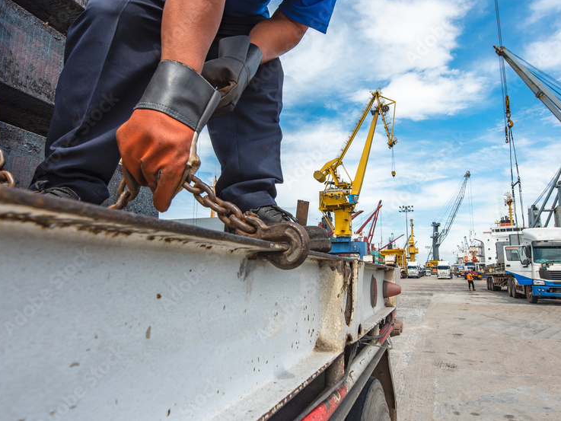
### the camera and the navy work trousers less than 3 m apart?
Yes.

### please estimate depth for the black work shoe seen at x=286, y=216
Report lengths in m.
Depth: 1.251 m.

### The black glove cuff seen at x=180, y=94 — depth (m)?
The camera is 0.821 m from the black glove cuff seen at x=180, y=94.

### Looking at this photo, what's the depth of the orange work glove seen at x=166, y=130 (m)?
Roughly 0.787 m from the viewpoint.

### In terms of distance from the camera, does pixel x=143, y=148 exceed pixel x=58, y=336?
Yes.

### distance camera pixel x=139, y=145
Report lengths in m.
Looks like 0.793 m.

